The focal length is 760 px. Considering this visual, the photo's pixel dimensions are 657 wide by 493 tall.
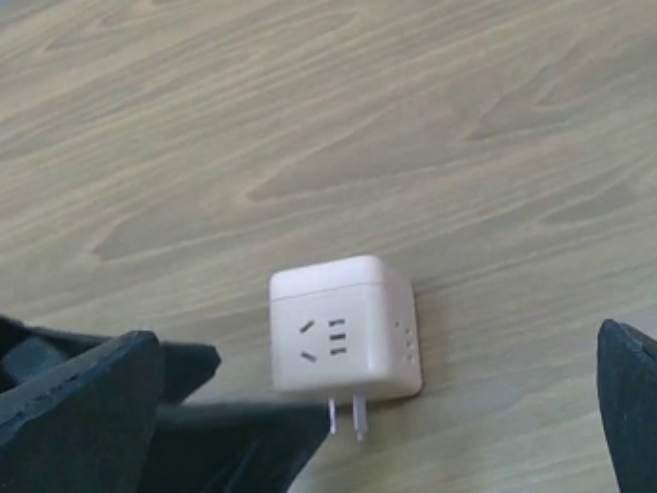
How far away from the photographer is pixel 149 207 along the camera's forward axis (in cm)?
47.3

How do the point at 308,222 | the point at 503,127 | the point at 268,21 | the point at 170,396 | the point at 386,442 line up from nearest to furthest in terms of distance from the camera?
the point at 170,396, the point at 386,442, the point at 503,127, the point at 308,222, the point at 268,21

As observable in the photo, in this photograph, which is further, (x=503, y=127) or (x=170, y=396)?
(x=503, y=127)

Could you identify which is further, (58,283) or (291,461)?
(58,283)

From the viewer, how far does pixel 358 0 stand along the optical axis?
0.457 m

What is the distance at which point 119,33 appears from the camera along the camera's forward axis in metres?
0.533

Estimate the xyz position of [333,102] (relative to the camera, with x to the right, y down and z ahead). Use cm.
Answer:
(0.4, -8.4, 44.1)

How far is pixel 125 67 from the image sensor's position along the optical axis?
0.520 m

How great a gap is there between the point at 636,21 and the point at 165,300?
0.989 feet

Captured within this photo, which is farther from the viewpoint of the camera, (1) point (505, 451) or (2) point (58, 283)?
(2) point (58, 283)

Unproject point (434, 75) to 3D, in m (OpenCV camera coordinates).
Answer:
(0.060, -0.095, 0.418)

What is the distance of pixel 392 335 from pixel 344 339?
0.83 inches

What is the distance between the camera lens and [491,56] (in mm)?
408

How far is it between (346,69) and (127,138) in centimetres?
15.3

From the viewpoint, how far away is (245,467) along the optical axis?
0.253m

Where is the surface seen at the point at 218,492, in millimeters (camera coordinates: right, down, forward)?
(-35, 79, 246)

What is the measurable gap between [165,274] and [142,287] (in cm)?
1.7

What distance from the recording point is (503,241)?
372mm

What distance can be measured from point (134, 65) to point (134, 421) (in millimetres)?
417

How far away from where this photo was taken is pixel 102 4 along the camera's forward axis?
0.550m

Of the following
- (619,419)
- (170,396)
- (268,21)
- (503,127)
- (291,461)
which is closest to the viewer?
(619,419)

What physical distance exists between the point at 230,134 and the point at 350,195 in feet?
0.310

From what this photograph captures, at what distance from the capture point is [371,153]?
42.0 centimetres
